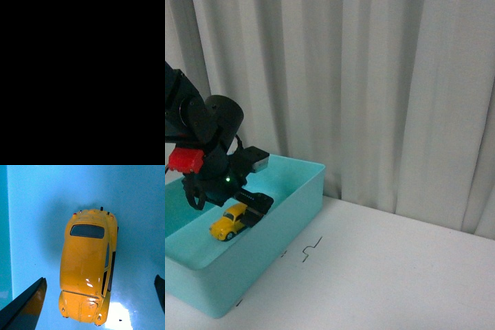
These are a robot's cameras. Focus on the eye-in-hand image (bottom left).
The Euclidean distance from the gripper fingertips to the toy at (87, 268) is 0.5 in.
